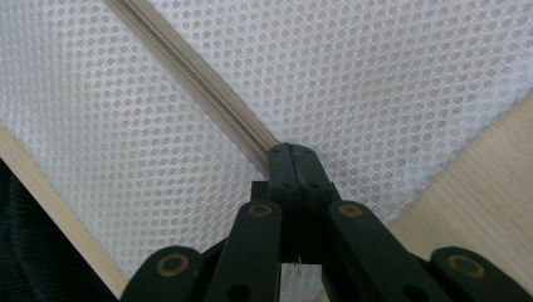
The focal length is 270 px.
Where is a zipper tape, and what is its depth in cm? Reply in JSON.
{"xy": [208, 81], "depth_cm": 9.9}
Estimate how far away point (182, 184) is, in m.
0.103
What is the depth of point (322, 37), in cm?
9.3
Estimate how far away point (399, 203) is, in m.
0.092
